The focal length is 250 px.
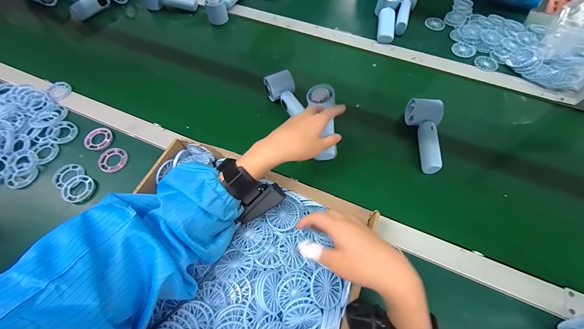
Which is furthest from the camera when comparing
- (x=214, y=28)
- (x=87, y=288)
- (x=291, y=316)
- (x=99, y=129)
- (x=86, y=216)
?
(x=214, y=28)

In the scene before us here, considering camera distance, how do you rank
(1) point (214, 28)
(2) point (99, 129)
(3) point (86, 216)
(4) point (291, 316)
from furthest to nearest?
(1) point (214, 28)
(2) point (99, 129)
(4) point (291, 316)
(3) point (86, 216)

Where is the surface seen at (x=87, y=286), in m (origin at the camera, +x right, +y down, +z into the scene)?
(-0.171, 0.102, 0.208)

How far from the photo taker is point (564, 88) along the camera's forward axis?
54.4 cm

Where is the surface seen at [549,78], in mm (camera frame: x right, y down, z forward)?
(559, -186, 537)

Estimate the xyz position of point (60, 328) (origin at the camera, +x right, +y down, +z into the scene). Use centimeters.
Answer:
(-17.0, 12.0, 18.2)

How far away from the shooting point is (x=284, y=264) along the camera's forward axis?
0.351m

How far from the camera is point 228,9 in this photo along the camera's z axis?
692 mm

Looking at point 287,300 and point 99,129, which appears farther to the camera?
point 99,129

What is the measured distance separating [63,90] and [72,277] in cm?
53.0

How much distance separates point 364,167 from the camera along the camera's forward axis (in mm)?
589

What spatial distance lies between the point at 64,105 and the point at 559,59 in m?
1.097

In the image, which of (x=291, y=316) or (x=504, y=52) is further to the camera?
(x=504, y=52)

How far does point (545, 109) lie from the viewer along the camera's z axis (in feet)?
2.022

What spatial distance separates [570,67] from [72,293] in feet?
2.941

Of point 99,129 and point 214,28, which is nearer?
point 99,129

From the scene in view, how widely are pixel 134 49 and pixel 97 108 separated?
1.497 ft

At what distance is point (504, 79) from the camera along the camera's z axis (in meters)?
0.569

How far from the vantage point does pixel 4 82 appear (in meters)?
0.548

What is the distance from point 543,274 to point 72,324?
588mm

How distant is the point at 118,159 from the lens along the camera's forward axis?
1.579 ft

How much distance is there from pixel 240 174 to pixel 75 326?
0.195 metres

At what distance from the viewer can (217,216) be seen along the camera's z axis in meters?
0.307
